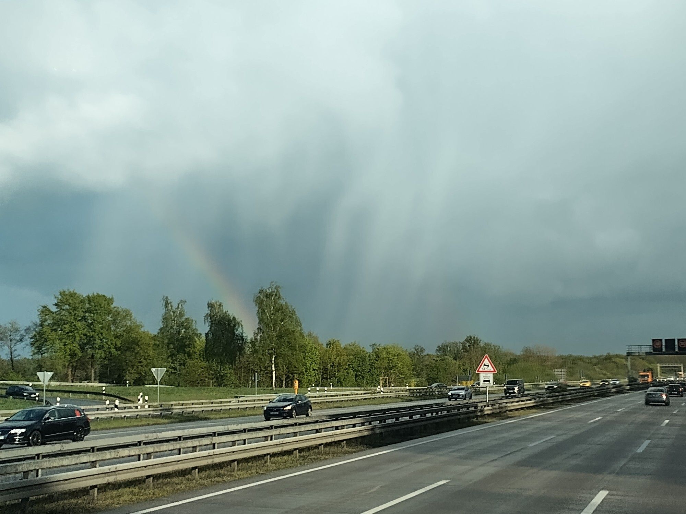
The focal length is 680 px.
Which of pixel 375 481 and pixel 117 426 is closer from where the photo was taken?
pixel 375 481

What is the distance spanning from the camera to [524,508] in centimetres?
1125

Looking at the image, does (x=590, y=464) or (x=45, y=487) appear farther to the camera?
(x=590, y=464)

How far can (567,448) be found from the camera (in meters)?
21.7

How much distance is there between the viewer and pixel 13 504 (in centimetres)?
1104

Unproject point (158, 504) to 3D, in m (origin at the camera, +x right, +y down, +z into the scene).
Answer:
(-3.20, 4.29, 11.75)

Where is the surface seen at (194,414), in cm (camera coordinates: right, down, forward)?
(-968, 1025, 4419)

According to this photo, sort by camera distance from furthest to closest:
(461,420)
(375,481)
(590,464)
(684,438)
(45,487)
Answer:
(461,420) → (684,438) → (590,464) → (375,481) → (45,487)

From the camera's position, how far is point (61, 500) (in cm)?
1189

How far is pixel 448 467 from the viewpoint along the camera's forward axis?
1662 centimetres

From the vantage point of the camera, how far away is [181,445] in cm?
1485

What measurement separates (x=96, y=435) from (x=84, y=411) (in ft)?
13.1

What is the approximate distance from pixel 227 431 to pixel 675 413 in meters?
35.2

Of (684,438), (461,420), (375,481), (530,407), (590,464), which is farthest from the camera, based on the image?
(530,407)

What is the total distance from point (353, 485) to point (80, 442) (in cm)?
592

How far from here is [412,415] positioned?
2869cm

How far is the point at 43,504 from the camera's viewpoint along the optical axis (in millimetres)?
11430

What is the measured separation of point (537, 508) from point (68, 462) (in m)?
8.05

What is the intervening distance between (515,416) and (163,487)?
3027cm

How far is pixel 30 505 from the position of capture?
444 inches

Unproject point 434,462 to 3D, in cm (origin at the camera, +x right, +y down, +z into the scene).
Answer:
(238, 539, 1777)

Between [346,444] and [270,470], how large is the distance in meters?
6.74

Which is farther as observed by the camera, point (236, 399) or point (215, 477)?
point (236, 399)
